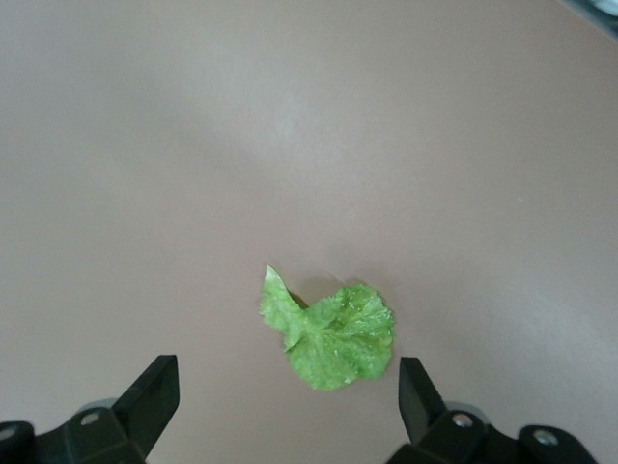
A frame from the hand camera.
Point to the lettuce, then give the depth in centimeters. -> (330, 333), 42 centimeters
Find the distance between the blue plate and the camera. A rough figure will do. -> no blue plate visible
